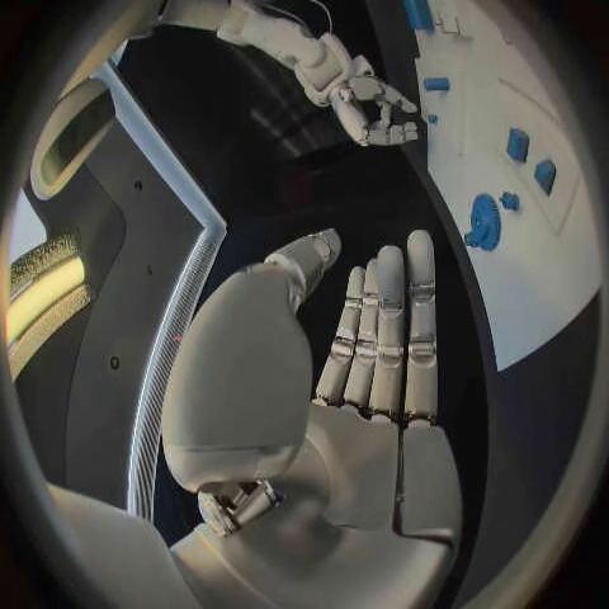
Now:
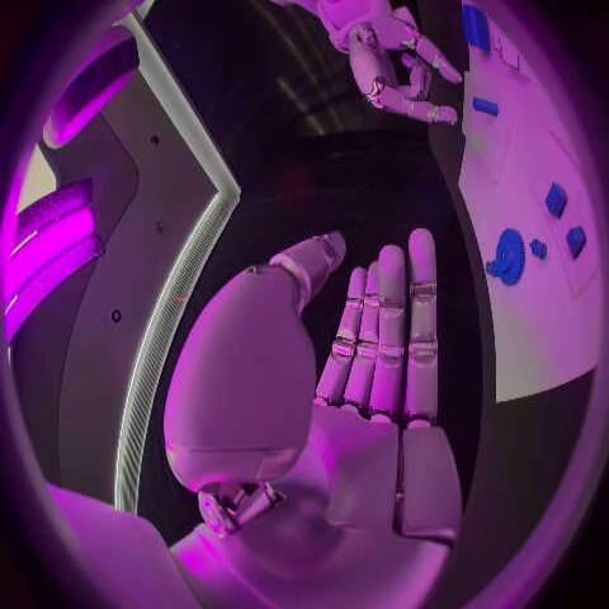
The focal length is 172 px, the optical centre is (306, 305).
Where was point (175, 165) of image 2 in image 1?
[161, 207]
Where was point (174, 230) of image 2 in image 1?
[165, 271]
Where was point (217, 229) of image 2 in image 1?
[207, 265]
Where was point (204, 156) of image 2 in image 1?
[188, 195]
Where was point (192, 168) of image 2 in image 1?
[177, 208]
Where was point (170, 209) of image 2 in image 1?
[159, 251]
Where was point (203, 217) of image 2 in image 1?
[192, 255]
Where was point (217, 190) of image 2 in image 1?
[203, 227]
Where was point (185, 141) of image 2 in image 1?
[169, 182]
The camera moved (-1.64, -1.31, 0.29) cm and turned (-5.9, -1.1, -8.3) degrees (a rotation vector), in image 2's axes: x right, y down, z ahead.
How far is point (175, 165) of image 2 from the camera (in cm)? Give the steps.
In image 1: (161, 207)
Lens distortion: too large to triangulate
Estimated depth ≈ 116.7 cm
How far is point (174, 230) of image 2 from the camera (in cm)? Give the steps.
In image 1: (165, 271)
Lens distortion: too large to triangulate
Estimated depth ≈ 127.4 cm
